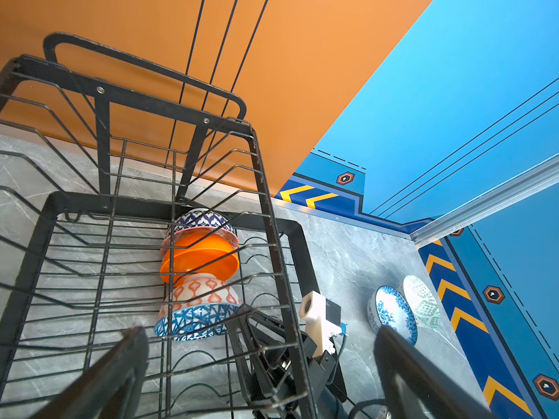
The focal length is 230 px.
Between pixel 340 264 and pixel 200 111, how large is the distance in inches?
19.13

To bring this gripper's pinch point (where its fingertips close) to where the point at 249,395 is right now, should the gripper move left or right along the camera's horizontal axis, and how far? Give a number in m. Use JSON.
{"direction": "left", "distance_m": 0.025}

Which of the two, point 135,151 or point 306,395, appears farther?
point 135,151

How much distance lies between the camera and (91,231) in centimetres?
34.5

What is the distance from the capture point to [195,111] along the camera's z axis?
9.28 inches

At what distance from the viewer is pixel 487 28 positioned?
1.216 ft

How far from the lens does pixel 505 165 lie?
0.643 m

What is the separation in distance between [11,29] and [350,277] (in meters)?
0.717

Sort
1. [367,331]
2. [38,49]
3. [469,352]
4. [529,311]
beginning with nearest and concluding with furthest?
[38,49] < [367,331] < [529,311] < [469,352]

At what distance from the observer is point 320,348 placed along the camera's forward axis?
266 millimetres

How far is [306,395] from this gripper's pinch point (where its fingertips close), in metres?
0.085

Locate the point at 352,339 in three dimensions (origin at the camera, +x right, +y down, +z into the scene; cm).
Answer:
(14.8, 25.3, 50.4)

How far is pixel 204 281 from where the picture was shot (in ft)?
0.962

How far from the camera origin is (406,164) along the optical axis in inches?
23.38

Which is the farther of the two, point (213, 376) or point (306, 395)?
point (213, 376)

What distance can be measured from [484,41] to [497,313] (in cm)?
65.6

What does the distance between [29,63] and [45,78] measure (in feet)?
0.039

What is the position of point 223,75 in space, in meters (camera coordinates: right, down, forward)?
(-0.091, -0.199, 0.364)

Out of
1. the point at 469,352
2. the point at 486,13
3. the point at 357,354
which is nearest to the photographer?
the point at 486,13

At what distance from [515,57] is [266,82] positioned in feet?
1.359

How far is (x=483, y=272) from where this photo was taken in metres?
0.737

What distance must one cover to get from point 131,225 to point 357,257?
539 millimetres

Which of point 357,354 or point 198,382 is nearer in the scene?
point 198,382

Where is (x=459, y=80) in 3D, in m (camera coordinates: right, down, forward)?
(0.315, -0.212, 0.434)

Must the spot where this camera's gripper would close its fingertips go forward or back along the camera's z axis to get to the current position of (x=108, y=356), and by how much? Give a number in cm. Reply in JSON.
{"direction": "back", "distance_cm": 2.4}

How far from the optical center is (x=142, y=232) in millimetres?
387

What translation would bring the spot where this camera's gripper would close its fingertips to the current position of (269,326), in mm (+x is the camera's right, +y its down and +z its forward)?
(-4, 67, 157)
